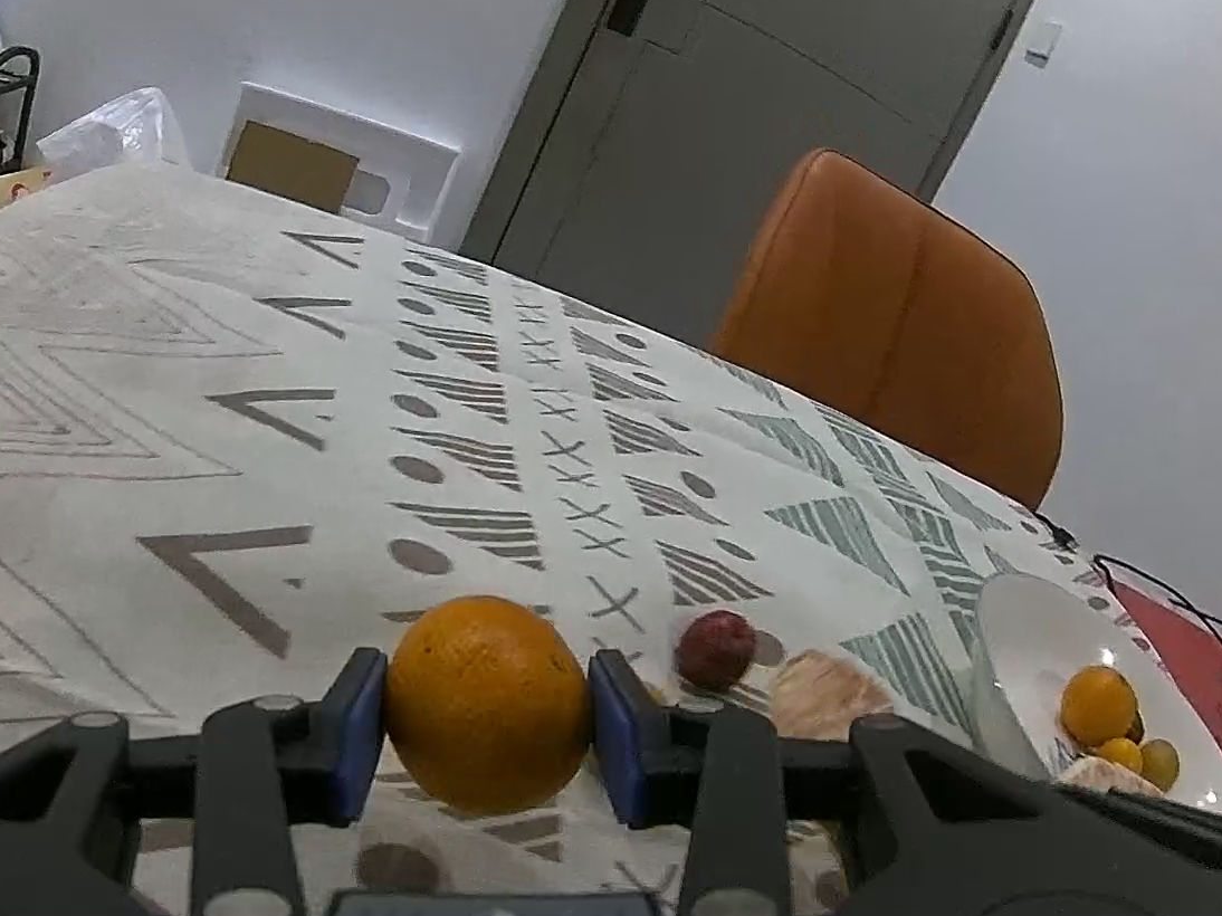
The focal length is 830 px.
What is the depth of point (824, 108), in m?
1.515
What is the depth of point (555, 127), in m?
1.556
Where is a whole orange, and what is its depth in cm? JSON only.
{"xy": [487, 704], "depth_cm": 12.3}
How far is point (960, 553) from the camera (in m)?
0.410
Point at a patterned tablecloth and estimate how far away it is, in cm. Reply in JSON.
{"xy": [55, 419], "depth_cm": 22.7}
